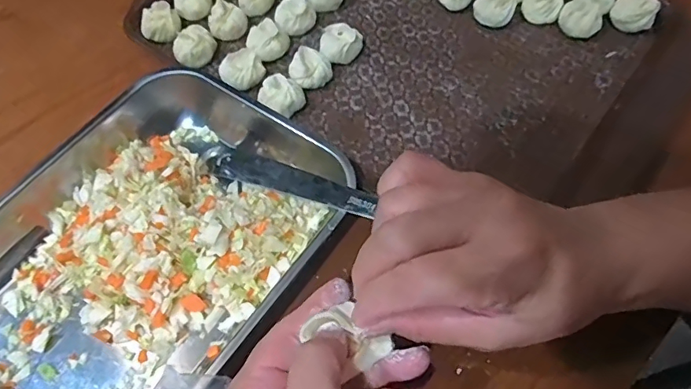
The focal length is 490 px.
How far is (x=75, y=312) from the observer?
0.300 m

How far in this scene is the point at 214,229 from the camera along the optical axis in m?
0.292

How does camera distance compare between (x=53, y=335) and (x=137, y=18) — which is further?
(x=137, y=18)

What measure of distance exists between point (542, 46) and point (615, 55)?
0.198 feet

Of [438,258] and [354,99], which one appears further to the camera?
[354,99]

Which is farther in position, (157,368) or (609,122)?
(609,122)

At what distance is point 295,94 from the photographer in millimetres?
367

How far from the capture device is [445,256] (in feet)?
0.638

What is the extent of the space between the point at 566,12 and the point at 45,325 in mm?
454

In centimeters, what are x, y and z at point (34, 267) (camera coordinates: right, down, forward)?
(-20.7, 4.9, 31.1)

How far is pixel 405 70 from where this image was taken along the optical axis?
40.3 cm

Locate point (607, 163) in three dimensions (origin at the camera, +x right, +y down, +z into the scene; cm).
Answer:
(19.0, -2.2, 37.2)

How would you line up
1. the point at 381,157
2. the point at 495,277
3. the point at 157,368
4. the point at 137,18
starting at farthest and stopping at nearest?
the point at 137,18, the point at 381,157, the point at 157,368, the point at 495,277

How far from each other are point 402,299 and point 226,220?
141 mm

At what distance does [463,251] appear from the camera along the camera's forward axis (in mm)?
193

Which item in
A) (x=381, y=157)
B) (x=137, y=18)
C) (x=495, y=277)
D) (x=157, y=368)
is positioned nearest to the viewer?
(x=495, y=277)

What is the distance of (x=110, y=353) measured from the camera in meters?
0.287

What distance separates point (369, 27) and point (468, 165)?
0.155 meters

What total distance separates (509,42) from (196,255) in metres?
0.306

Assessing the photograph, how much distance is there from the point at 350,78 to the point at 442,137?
90 mm

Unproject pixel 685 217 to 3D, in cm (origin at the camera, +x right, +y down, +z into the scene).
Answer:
(17.1, 1.2, 26.0)

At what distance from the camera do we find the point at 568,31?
0.421m

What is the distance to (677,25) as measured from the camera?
1.438 feet
